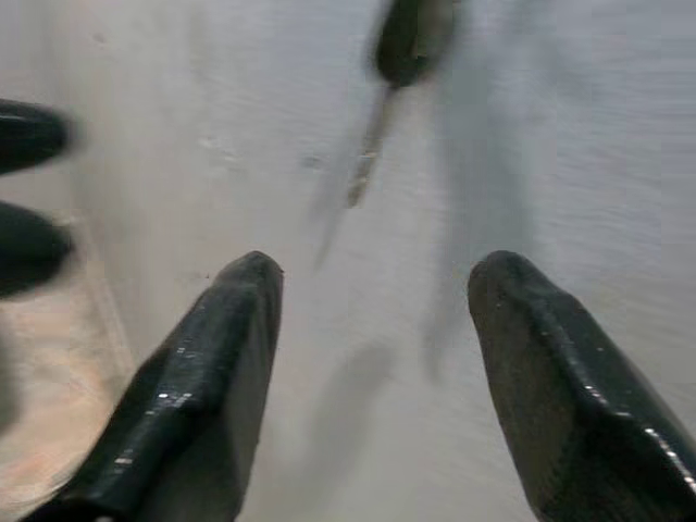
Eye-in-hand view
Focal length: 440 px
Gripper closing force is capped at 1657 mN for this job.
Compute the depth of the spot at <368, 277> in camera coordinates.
Roughly 19.0 centimetres from the viewpoint.
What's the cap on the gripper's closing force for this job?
The closing force is capped at 1657 mN.
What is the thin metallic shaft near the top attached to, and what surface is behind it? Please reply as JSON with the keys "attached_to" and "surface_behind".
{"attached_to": "a dark rounded piece", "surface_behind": "a pale grey surface"}
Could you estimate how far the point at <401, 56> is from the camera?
About 14.4 centimetres from the camera.
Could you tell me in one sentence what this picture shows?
A close-up view past dark, glossy gripper fingers shows a pale grey surface with a small object that has a dark rounded end and a thin metallic shaft.
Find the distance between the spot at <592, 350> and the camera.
About 6.4 centimetres.
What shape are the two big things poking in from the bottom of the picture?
They are wedge-like, narrowing to rounded tips.
